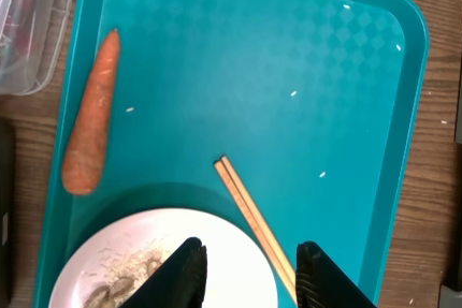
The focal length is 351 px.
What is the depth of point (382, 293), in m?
0.355
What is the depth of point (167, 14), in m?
0.282
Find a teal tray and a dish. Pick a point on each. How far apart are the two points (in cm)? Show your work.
Teal tray: at (229, 65), depth ≈ 29.6 cm
Dish: at (122, 270), depth ≈ 28.6 cm
Gap across the image ≈ 19.1 cm
Depth gap = 29.6 − 28.6 = 1.0 cm
Straight-line distance = √(gap across the image² + depth gap²) = √(19.1² + 1.0²) = 19.1 cm
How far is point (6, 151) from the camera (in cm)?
26.3
